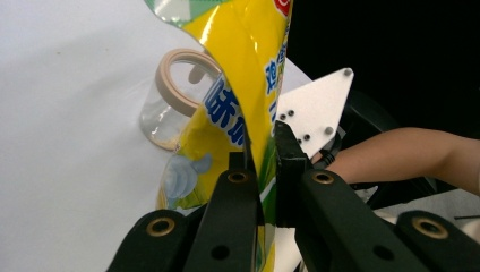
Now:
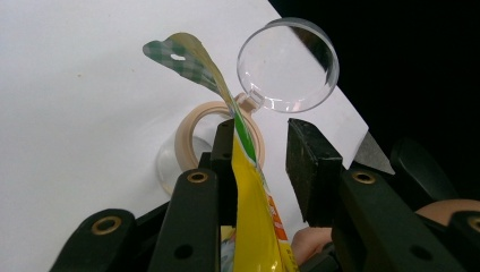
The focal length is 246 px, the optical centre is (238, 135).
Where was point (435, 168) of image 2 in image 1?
[382, 112]
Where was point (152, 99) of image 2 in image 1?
[128, 71]
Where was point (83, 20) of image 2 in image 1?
[55, 10]
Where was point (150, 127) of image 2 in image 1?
[129, 93]
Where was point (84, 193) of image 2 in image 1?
[78, 145]
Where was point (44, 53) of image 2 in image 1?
[23, 35]
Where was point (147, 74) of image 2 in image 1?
[120, 52]
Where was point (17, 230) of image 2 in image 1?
[20, 175]
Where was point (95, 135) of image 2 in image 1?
[81, 99]
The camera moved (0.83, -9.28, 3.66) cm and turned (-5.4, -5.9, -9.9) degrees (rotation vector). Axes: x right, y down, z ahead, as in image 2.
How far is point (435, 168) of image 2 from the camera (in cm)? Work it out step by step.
In image 1: (382, 112)
Lens distortion: small
Without the rotation = (382, 112) rotated by (5.4, 5.9, 9.9) degrees = (424, 116)
Parallax in y = 116 - 168 = -52 px
Pixels from centre = 116 - 135 = -19 px
Depth = (focal length * move down - pixels from centre * move ahead) / parallax = (246 * (-9.28) - (-19) * 3.66) / (-52) = (-2282.88 - (-69.54)) / (-52) = -2213.34 / (-52) = 42.6 cm
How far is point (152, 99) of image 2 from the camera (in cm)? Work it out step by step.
In image 1: (128, 71)
Lens distortion: small
Without the rotation = (128, 71) rotated by (5.4, 5.9, 9.9) degrees = (168, 33)
Parallax in y = 33 - 99 = -66 px
Pixels from centre = 33 - 135 = -102 px
Depth = (focal length * move down - pixels from centre * move ahead) / parallax = (246 * (-9.28) - (-102) * 3.66) / (-66) = (-2282.88 - (-373.32)) / (-66) = -1909.56 / (-66) = 28.9 cm
